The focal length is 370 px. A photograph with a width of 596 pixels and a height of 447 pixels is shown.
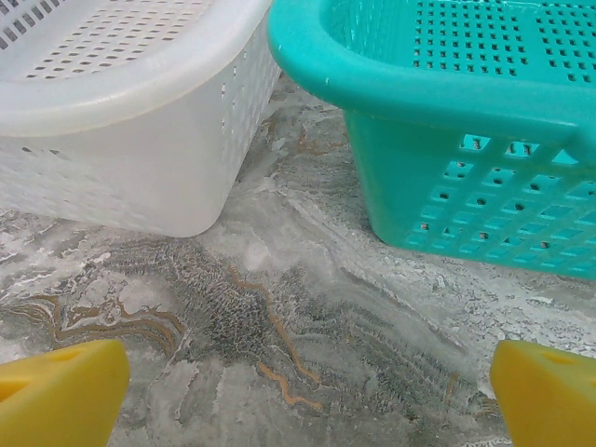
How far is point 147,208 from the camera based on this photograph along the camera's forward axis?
14.6 centimetres

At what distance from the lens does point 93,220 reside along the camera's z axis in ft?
0.566

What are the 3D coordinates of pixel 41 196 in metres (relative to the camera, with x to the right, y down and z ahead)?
(-0.110, -0.011, 0.152)

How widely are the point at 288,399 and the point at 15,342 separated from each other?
11.5cm

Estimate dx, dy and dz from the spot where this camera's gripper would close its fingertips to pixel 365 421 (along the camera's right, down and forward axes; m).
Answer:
(0.021, 0.035, 0.035)

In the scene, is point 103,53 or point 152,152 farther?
point 103,53

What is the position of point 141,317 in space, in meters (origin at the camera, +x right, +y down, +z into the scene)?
(-0.068, 0.039, 0.153)

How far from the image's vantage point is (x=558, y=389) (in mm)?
71

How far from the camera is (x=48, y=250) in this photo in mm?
174

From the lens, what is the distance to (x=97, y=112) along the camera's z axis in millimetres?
70

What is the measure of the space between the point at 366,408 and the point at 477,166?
0.092 metres

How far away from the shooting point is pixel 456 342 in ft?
0.470

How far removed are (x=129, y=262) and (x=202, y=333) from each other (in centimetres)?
5.2

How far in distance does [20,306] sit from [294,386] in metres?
0.125

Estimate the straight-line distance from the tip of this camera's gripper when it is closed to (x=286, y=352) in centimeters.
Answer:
5.3

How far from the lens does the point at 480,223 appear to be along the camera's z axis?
4.95 inches

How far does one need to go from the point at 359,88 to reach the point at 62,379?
0.266 ft

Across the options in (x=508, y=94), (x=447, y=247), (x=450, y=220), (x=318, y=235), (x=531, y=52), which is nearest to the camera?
(x=508, y=94)

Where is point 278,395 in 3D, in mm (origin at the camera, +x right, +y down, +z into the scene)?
(-9, 63, 134)

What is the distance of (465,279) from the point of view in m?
0.159

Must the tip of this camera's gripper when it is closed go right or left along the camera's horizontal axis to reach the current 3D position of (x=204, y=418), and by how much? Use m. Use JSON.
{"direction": "left", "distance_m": 0.037}

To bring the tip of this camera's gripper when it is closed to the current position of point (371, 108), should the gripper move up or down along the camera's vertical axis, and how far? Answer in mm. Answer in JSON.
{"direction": "up", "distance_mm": 57}

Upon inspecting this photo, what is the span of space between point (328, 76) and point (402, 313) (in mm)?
110

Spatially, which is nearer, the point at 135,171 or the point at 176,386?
the point at 135,171

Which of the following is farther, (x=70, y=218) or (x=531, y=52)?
(x=531, y=52)

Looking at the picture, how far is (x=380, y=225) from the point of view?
151 mm

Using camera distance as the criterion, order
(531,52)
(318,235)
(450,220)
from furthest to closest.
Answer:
(531,52)
(318,235)
(450,220)
